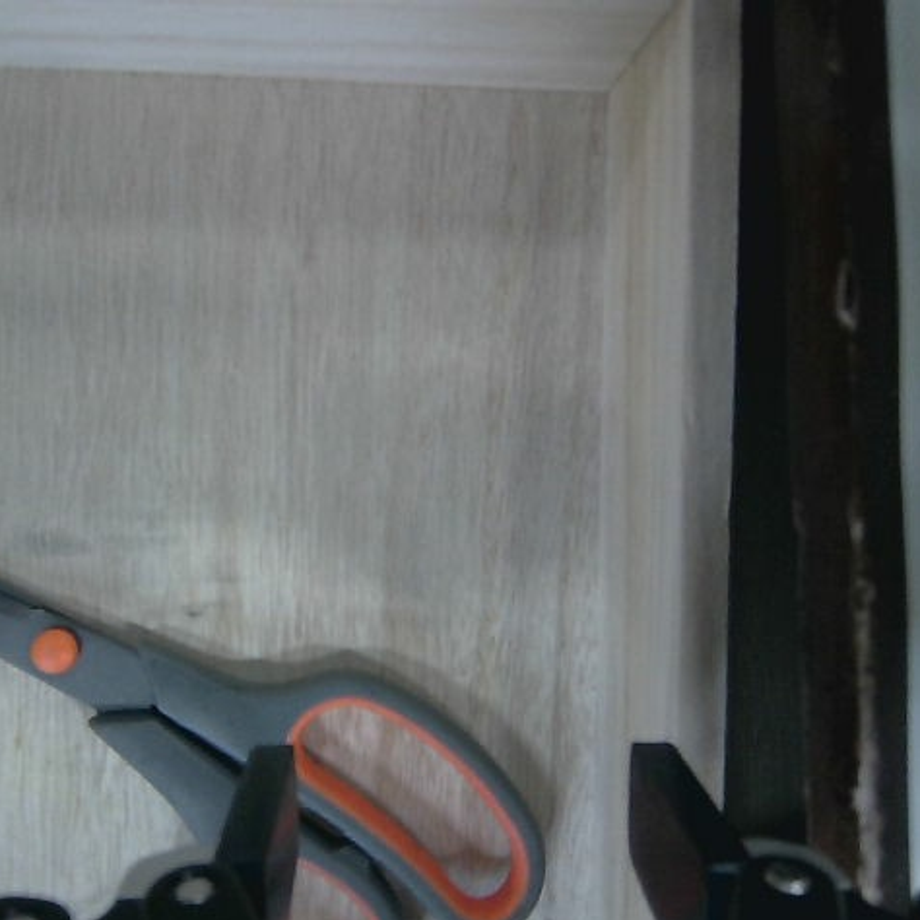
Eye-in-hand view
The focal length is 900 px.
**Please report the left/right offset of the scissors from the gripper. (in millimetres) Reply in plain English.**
Seen from the wrist camera, the scissors are offset from the fingertips by 59 mm to the left.

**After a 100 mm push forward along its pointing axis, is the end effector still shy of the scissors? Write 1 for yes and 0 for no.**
0

